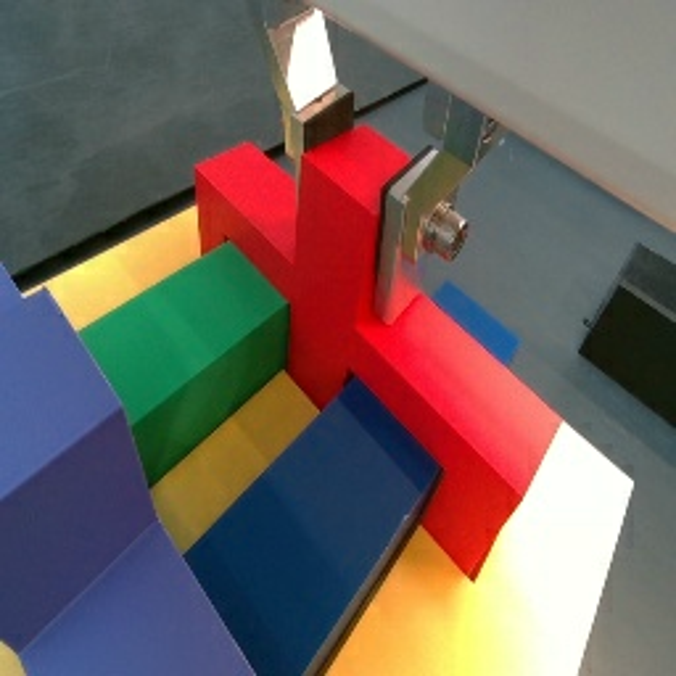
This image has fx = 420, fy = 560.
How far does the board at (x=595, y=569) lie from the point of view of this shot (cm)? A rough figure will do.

15 centimeters

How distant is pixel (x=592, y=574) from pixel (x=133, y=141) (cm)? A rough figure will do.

32 centimeters

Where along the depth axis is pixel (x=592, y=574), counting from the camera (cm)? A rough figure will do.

15 centimeters

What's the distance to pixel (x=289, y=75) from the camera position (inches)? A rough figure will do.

5 inches

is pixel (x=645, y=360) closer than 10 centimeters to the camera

No

